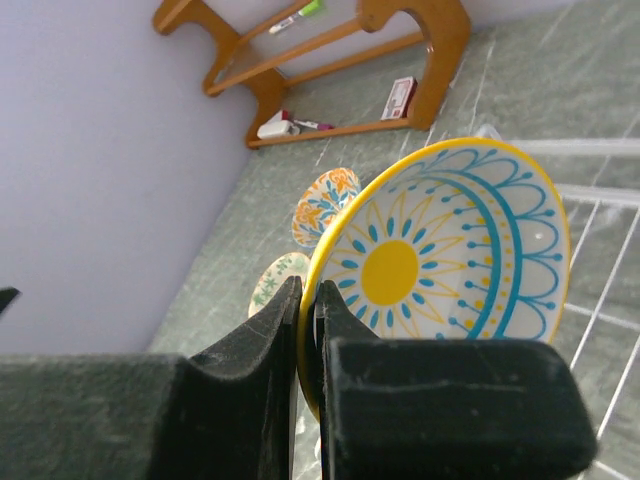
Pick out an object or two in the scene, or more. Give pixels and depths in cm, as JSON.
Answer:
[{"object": "blue-yellow bowl", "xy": [450, 250], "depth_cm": 18.8}]

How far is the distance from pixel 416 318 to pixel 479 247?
0.150 feet

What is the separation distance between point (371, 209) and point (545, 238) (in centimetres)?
8.0

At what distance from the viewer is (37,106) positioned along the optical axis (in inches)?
27.14

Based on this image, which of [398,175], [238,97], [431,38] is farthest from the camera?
[238,97]

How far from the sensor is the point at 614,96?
0.366 metres

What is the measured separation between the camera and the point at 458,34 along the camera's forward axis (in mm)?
536

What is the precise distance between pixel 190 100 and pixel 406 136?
1.709 ft

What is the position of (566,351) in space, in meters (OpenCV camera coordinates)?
(0.183, 0.088, 0.299)

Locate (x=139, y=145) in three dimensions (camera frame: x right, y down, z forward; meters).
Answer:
(-0.382, -0.186, 0.795)

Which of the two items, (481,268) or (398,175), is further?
(481,268)

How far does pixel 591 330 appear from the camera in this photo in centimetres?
29.4

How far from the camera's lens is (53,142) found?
710 mm

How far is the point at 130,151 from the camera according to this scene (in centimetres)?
78.8

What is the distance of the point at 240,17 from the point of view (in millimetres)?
784

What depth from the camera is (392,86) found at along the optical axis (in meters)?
0.630

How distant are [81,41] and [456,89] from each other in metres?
0.673

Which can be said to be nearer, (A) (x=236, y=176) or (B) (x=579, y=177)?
(B) (x=579, y=177)
